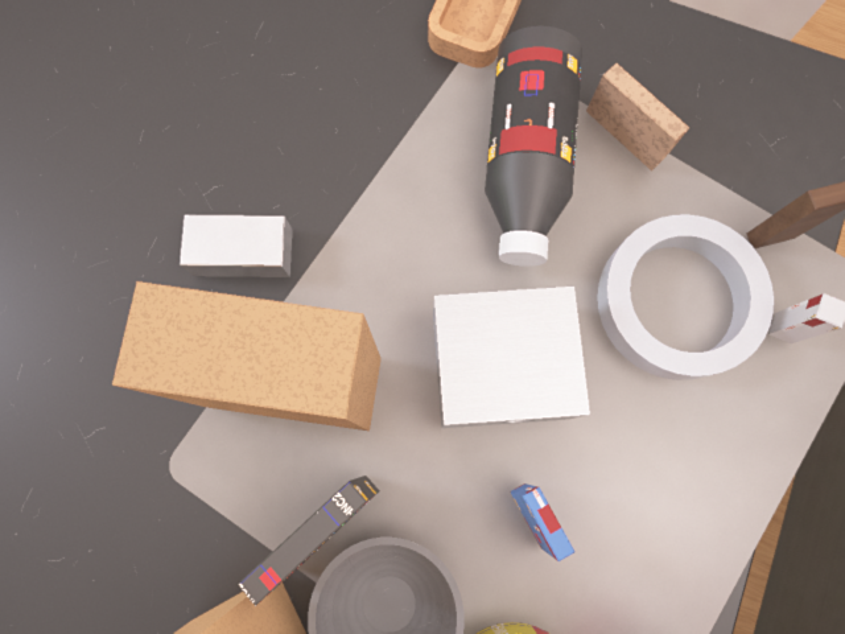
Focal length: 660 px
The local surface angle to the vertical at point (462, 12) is 90°.
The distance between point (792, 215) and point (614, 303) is 11.5 centimetres.
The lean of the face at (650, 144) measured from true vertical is 0°.
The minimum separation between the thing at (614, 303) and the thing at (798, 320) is 1.1 centimetres.
